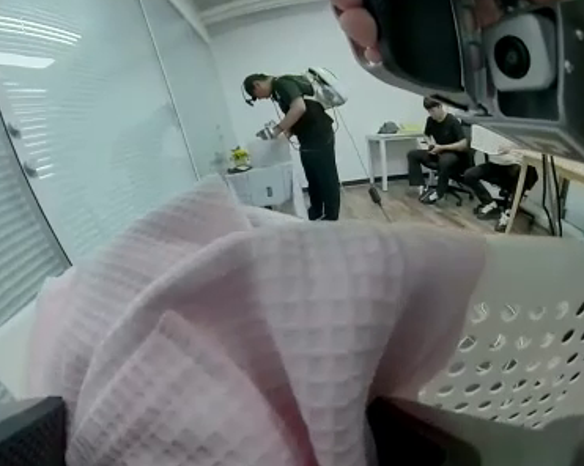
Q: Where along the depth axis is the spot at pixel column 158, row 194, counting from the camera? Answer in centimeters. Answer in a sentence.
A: Seen from the camera, the spot at pixel column 158, row 194 lies at a depth of 89.0 centimeters.
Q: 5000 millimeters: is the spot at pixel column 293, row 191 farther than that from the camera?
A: no
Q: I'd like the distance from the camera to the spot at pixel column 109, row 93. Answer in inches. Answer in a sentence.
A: The spot at pixel column 109, row 93 lies at roughly 25.4 inches from the camera.
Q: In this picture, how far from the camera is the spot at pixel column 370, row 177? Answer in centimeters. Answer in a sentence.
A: In camera coordinates, the spot at pixel column 370, row 177 has a depth of 376.4 centimeters.
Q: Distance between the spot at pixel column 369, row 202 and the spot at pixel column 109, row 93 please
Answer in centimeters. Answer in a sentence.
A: The straight-line distance between the spot at pixel column 369, row 202 and the spot at pixel column 109, row 93 is 285.7 centimeters.
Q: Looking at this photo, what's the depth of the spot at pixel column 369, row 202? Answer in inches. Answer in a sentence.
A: The distance between the lens and the spot at pixel column 369, row 202 is 120.4 inches.
